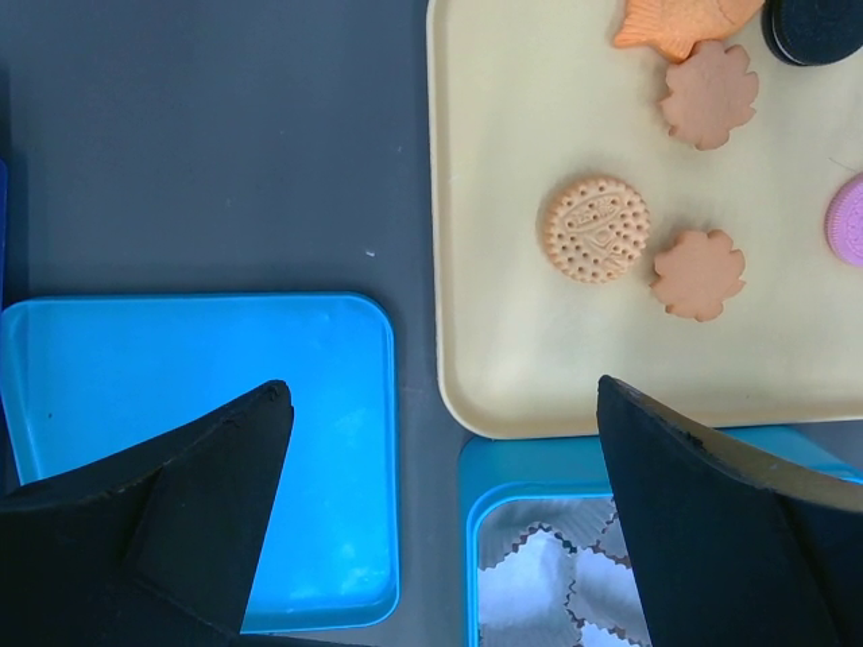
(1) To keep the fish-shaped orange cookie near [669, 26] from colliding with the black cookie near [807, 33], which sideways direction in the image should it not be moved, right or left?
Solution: Right.
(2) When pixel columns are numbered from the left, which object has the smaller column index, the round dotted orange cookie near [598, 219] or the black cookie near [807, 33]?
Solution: The round dotted orange cookie.
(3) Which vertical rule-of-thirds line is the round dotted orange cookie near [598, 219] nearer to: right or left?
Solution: Right.
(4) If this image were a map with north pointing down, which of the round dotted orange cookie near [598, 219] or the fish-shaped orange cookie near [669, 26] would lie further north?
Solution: The round dotted orange cookie.
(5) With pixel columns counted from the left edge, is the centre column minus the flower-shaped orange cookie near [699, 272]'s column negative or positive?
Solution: Negative.
